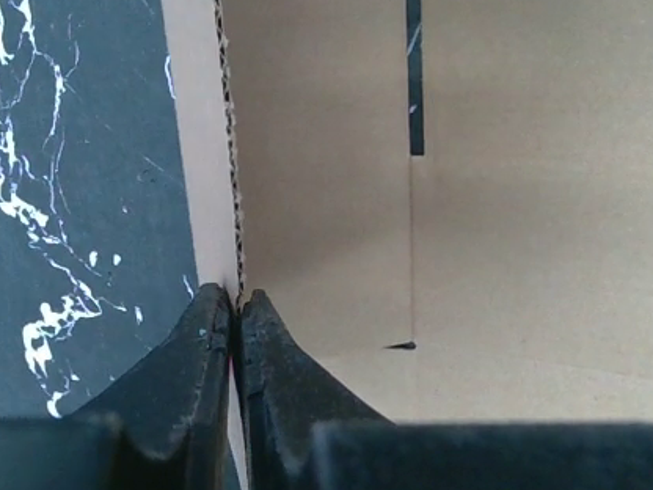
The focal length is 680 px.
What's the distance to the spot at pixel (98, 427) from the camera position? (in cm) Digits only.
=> 3.8
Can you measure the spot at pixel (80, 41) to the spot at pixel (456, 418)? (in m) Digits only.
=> 0.176
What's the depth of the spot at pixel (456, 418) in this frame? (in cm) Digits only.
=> 22.4
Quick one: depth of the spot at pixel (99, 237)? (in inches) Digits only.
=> 9.9
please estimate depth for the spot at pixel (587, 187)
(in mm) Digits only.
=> 182
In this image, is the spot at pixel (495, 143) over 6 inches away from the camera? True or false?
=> true
